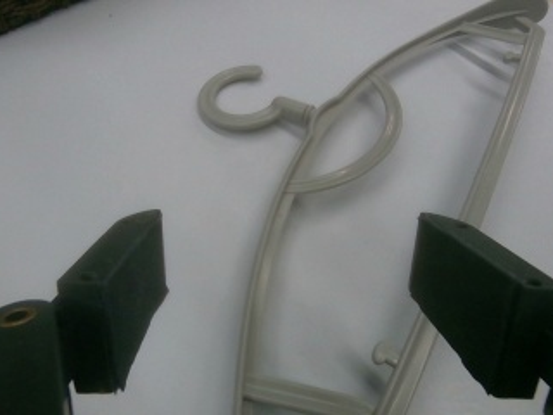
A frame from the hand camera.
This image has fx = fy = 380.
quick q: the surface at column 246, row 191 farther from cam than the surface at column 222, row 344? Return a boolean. true
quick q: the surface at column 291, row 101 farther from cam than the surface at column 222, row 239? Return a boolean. true
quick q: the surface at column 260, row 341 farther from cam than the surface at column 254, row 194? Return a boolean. false
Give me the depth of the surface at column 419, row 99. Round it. 27 centimeters
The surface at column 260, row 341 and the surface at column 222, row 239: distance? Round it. 6 centimeters
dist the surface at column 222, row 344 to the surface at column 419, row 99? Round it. 21 centimeters
